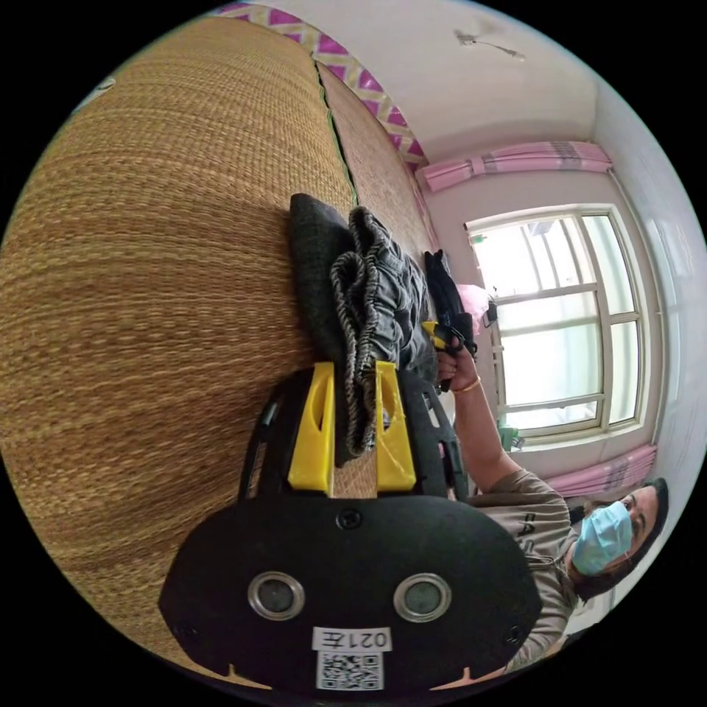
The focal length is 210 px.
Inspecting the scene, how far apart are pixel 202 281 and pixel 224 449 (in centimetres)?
12.9

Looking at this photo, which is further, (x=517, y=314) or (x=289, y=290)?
(x=517, y=314)

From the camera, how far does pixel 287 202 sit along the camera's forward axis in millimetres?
212

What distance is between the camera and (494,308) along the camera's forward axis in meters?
1.943

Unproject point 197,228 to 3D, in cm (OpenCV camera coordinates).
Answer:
(-13.5, -11.1, 12.2)

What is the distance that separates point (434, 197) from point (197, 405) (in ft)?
9.577

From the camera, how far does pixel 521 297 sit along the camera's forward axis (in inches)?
75.36

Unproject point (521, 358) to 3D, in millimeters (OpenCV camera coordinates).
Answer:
(1970, -26, 2031)

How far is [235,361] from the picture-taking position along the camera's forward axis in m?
0.146

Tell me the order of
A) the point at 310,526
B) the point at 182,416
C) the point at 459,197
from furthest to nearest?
the point at 459,197 > the point at 182,416 > the point at 310,526

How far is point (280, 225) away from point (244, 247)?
0.063 metres

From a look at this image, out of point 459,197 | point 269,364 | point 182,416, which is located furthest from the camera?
point 459,197

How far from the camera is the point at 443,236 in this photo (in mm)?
2048

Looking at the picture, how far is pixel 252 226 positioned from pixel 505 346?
2.711m

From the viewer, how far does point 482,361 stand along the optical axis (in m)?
2.129

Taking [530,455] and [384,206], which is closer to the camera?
[384,206]

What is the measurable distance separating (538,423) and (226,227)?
10.504 feet

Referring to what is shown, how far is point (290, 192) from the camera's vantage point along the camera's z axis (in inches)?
8.59

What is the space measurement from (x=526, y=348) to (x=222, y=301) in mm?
2819

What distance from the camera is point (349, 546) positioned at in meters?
0.040

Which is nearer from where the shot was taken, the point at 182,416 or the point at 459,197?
the point at 182,416

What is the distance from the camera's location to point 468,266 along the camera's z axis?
2005 millimetres

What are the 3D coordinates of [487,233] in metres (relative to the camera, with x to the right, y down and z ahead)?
(1.565, -1.508, 1.911)
